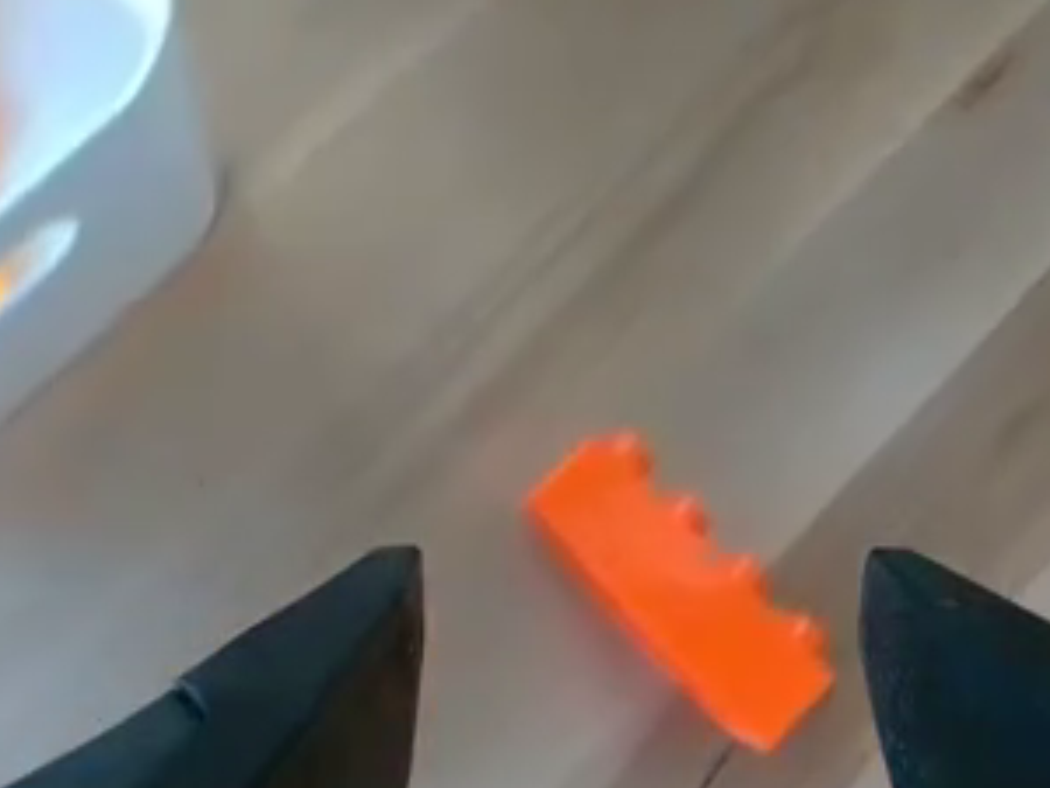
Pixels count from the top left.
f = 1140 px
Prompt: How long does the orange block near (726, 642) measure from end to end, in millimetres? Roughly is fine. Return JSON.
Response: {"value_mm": 63}

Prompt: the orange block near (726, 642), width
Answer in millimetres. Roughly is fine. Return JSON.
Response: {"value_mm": 22}

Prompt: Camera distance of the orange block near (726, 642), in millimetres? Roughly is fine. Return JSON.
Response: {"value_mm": 210}

